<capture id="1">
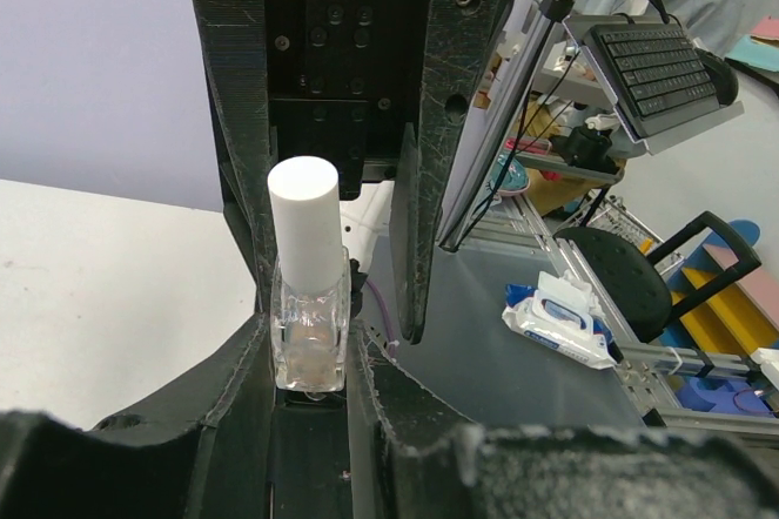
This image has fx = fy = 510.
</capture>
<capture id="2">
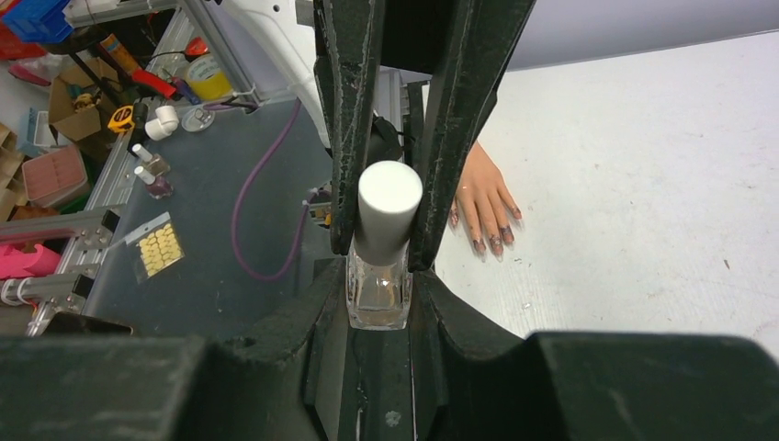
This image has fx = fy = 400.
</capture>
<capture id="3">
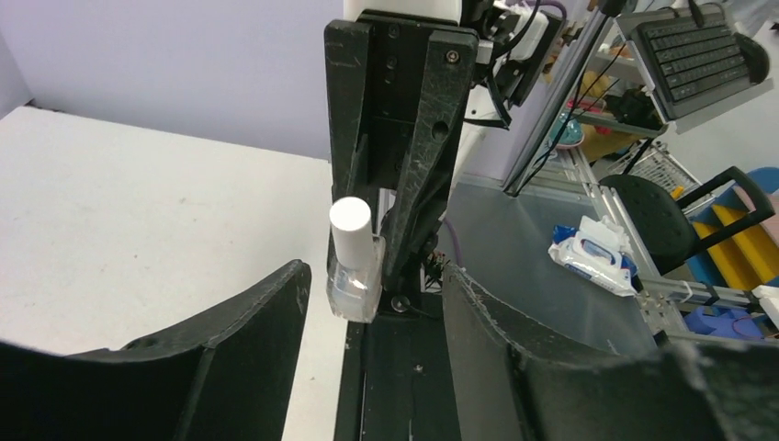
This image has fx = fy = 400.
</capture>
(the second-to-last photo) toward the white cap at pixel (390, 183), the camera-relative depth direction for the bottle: closer
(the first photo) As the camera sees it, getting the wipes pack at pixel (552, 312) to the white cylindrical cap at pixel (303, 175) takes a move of 34.3 centimetres to the left, 8.6 centimetres up and 64.8 centimetres back.
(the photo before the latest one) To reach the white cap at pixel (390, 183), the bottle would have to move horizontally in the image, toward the right.
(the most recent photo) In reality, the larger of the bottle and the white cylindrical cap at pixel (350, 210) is the bottle.
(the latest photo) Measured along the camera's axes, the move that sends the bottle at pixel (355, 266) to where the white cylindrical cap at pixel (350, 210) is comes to 0.1 centimetres to the left, 2.3 centimetres up and 1.7 centimetres back.
